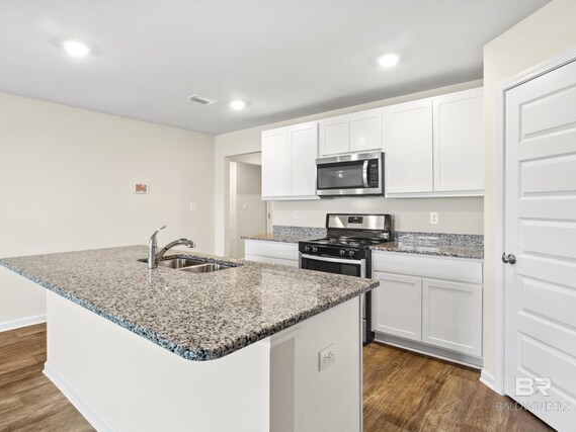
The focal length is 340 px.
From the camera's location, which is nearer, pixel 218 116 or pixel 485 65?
pixel 485 65

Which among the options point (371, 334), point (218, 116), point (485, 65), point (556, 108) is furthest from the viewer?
point (218, 116)

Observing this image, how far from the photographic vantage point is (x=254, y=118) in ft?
13.8

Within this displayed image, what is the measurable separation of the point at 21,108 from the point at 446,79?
403 cm

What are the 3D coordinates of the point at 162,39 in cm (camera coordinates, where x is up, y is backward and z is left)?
(116, -219, 83)

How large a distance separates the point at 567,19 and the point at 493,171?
2.77 ft

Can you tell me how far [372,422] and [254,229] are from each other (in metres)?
4.72

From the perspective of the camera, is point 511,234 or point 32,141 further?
point 32,141

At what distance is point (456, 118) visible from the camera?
2.75 m

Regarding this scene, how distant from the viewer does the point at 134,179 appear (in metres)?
4.15

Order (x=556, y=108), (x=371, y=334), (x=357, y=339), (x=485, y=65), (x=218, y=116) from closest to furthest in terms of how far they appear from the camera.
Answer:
(x=357, y=339) → (x=556, y=108) → (x=485, y=65) → (x=371, y=334) → (x=218, y=116)

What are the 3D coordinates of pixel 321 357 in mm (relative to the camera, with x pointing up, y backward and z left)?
(-543, -1292, -126)

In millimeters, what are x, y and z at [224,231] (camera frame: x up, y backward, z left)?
(-232, -5084, 979)

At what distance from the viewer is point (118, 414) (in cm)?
165

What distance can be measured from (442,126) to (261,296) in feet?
7.59

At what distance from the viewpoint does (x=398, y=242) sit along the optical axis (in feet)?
10.8

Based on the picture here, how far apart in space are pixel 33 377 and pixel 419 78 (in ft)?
12.4

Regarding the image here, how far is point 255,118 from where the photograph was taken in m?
4.19

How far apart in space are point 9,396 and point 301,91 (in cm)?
324

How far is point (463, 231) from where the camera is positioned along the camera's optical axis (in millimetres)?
3062

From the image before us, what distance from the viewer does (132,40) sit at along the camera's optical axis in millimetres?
2183

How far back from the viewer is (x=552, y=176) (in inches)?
73.0
